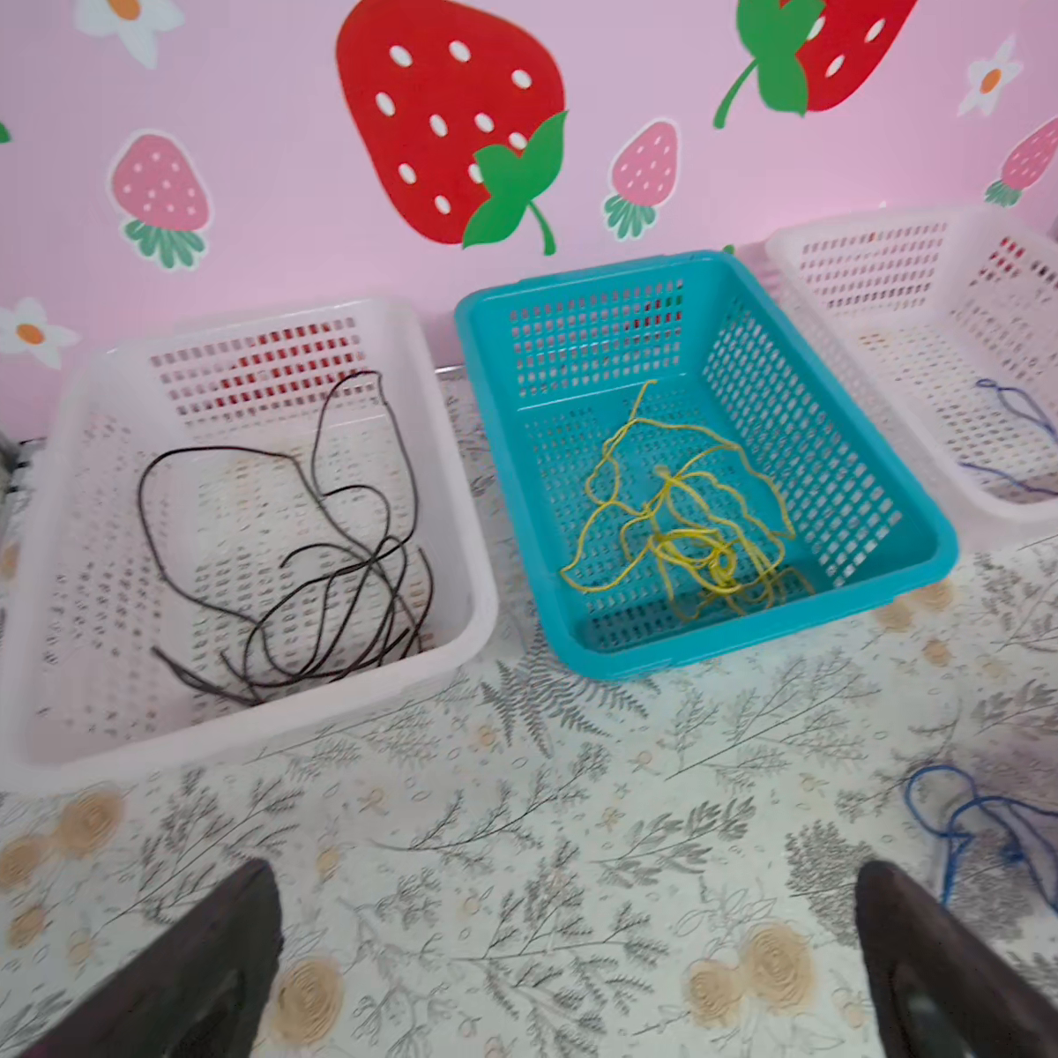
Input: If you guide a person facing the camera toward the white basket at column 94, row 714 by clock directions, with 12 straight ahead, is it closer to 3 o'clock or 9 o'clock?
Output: 3 o'clock
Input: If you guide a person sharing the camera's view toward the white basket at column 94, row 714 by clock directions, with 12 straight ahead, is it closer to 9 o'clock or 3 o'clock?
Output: 9 o'clock
